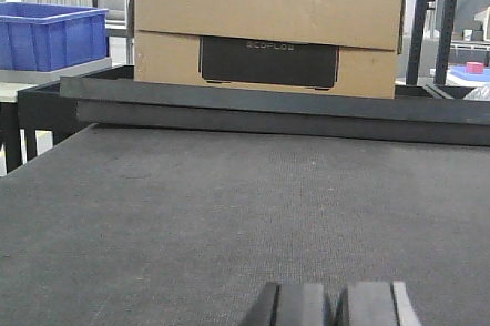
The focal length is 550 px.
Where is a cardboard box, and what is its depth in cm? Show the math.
Location: (246, 26)
Opposite edges: (136, 17), (399, 36)
Apparent span = sqrt((399 - 136)^2 + (36 - 17)^2) = 264 px
Real span ≈ 44.8 cm
Distance = focal length * real span / apparent span = 550 * 44.8 / 264 = 93.3 cm
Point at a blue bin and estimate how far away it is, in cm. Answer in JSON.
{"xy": [32, 37], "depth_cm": 143.4}
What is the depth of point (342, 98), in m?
0.950
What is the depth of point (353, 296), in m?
0.099
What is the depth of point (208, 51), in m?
0.945
